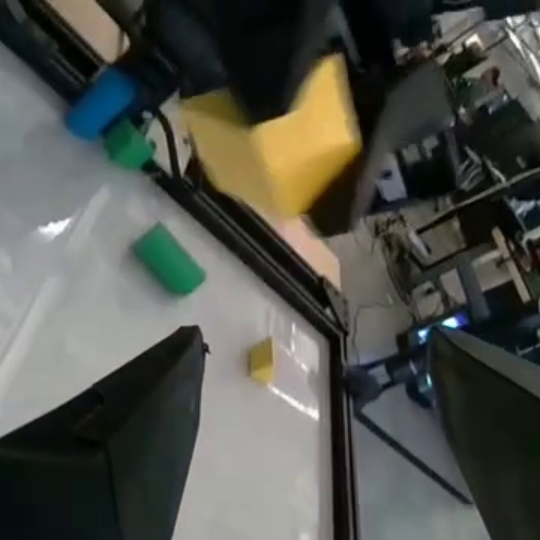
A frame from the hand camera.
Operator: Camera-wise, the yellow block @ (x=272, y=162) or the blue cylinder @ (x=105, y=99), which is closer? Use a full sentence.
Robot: Comparing the yellow block @ (x=272, y=162) and the blue cylinder @ (x=105, y=99), the smaller distance from the camera belongs to the yellow block.
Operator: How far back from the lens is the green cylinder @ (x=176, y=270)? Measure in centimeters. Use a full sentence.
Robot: The estimated depth of the green cylinder @ (x=176, y=270) from the camera is 41.1 cm.
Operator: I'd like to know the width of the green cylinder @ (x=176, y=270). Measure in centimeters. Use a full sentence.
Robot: To grasp the green cylinder @ (x=176, y=270), the gripper must open about 3.3 cm.
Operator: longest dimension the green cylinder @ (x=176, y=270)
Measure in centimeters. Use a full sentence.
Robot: Taking its longest dimension, the green cylinder @ (x=176, y=270) measures about 6.3 cm.
